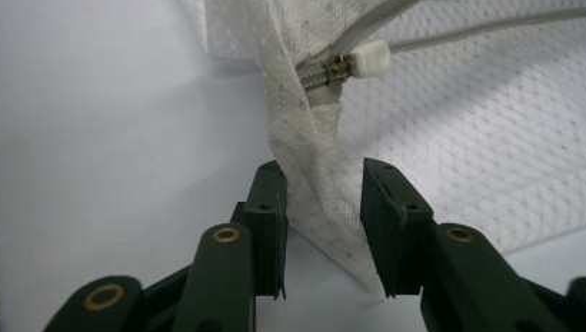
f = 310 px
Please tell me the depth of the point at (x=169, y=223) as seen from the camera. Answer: 112 millimetres
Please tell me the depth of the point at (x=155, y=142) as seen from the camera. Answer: 125 millimetres
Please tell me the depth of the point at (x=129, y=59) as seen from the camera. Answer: 142 millimetres
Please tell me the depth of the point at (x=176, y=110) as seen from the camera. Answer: 133 millimetres
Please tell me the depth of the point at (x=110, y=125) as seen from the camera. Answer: 127 millimetres
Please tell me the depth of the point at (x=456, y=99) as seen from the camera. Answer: 148 millimetres
